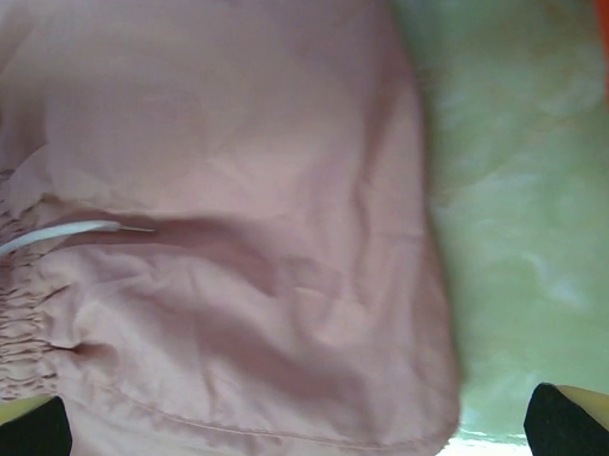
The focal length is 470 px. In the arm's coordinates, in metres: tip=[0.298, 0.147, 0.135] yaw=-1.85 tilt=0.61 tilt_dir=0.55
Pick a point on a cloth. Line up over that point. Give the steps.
Cloth: pixel (210, 94)
Spot straight below the gripper: (419, 310)
Error right in the picture ≈ -0.086 m
Error up in the picture ≈ 0.094 m
Picture right, in the arm's axes = (cos(yaw), sin(yaw)) = (cos(-1.85), sin(-1.85)) = (-0.276, -0.961)
Picture up, in the arm's axes = (-sin(yaw), cos(yaw)) = (0.961, -0.276)
Move = error right * picture right + error up * picture up = -0.086 * (-0.276, -0.961) + 0.094 * (0.961, -0.276) = (0.114, 0.057) m
New position = tip + move = (0.298, 0.147) + (0.114, 0.057) = (0.412, 0.204) m
Length of the move = sqrt(0.114^2 + 0.057^2) = 0.127 m
Lined up before the move (within 0.02 m)? 0.127 >= 0.02, so no
